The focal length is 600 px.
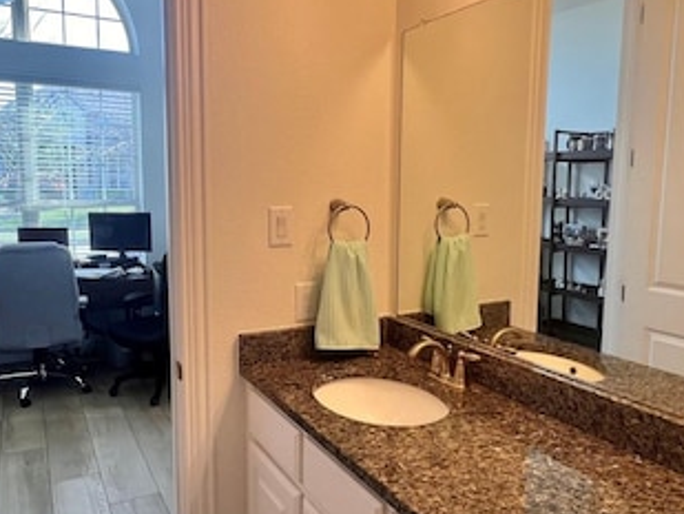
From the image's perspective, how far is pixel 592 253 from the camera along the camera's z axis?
1.45 metres

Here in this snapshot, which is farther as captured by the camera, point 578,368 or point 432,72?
point 432,72

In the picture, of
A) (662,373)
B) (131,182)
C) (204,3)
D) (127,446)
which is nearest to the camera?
(662,373)

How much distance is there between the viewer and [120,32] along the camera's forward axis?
4633 millimetres

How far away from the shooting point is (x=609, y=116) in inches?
54.1

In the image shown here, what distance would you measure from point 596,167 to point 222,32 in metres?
1.02

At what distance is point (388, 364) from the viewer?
1790 mm

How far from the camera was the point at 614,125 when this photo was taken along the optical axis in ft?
4.46

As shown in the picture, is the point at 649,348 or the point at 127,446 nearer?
the point at 649,348

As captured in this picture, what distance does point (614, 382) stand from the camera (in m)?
1.32

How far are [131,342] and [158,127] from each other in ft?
6.35

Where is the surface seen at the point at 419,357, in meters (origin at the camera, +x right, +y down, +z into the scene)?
(0.23, 0.31, 1.82)

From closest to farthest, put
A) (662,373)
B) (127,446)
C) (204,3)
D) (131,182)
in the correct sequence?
(662,373) → (204,3) → (127,446) → (131,182)

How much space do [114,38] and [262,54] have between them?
11.6 feet

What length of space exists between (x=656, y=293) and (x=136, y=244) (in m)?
3.92

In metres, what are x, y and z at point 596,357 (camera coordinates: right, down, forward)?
(0.60, 0.24, 1.42)

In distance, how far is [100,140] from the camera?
15.2 ft

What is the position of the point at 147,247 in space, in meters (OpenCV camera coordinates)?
(-1.50, -0.08, 4.55)

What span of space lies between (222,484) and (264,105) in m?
1.12

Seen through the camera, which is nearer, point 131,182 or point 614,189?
point 614,189

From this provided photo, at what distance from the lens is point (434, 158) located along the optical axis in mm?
1848

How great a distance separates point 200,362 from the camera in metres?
1.69

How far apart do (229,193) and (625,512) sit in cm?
119
